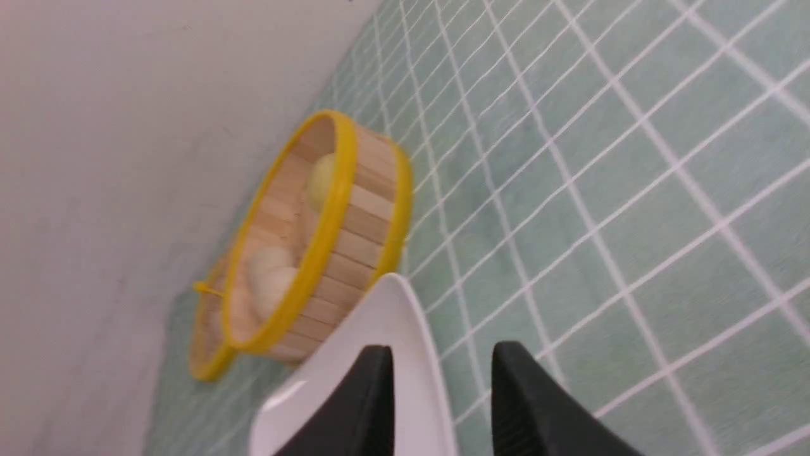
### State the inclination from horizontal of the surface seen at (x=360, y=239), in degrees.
86

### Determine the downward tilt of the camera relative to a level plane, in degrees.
25

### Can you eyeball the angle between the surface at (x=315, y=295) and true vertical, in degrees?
2

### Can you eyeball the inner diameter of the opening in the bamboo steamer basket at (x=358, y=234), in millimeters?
201

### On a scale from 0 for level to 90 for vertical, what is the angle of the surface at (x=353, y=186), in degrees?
88

